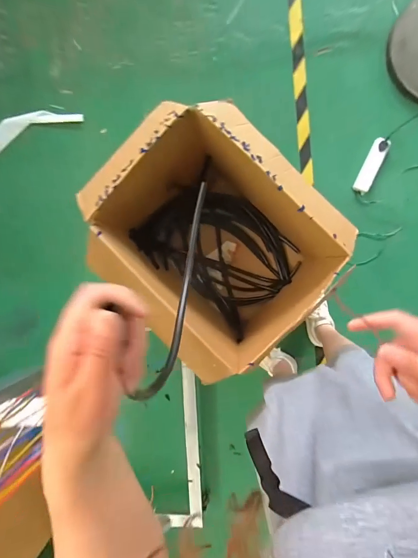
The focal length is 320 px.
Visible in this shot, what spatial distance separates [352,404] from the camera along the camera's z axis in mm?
524

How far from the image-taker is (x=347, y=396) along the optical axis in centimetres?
55.3

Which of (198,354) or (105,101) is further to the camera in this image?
(105,101)

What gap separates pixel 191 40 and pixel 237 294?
3.213ft

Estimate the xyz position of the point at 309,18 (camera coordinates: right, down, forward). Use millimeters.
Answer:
(376, -977, 1196)

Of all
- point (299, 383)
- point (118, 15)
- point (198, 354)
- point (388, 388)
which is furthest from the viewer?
point (118, 15)

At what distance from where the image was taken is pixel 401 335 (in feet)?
0.951

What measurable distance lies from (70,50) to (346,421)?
4.777 feet

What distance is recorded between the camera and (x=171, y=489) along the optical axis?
1262mm

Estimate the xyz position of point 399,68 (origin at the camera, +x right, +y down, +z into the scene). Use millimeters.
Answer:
(644, -714, 1080)

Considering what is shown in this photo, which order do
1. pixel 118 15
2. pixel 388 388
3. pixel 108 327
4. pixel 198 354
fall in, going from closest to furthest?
pixel 108 327 < pixel 388 388 < pixel 198 354 < pixel 118 15

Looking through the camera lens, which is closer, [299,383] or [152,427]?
[299,383]

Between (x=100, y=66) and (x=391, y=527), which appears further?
(x=100, y=66)

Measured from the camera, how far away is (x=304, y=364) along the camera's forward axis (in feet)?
3.827

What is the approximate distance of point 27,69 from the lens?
1.211 m

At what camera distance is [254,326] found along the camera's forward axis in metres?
1.073

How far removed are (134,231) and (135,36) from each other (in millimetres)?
733

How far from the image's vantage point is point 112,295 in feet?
0.694

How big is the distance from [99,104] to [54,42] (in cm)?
27.5

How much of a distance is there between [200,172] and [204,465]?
108.8cm

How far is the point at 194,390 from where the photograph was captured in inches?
45.16

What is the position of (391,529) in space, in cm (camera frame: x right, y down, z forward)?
(11.5, 15.8, 20.1)

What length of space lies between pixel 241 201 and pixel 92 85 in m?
0.710
